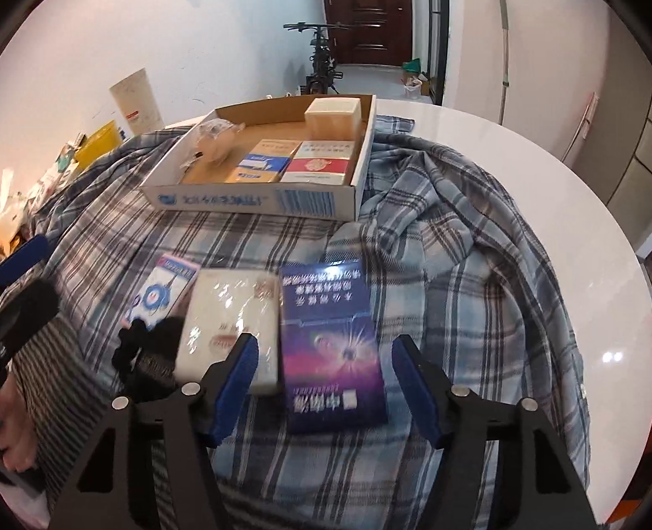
**Question:** What's the depth to point (382, 267)?
A: 29 in
B: 60 in
C: 7 in
D: 14 in
**Answer:** C

**Question:** Of the two, point (296, 103) and point (103, 321), which one is farther back?
A: point (103, 321)
B: point (296, 103)
**Answer:** B

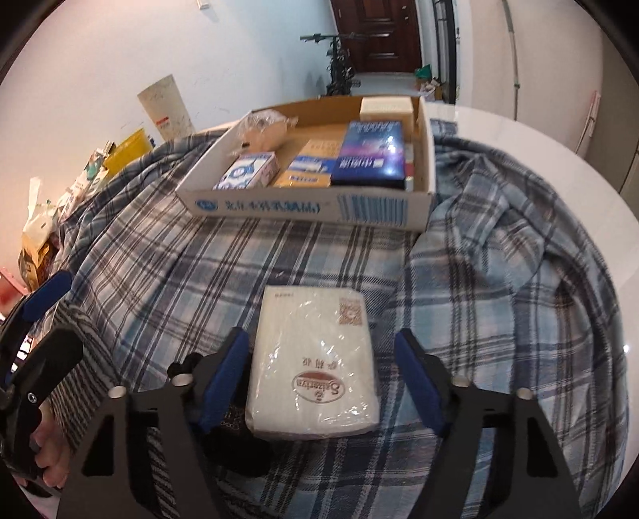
**Question:** What's the depth to point (463, 176)?
A: 4 in
B: 7 in
**Answer:** B

**Question:** Of the two, point (178, 177) and point (246, 185), which one is farther back?
A: point (246, 185)
B: point (178, 177)
**Answer:** B

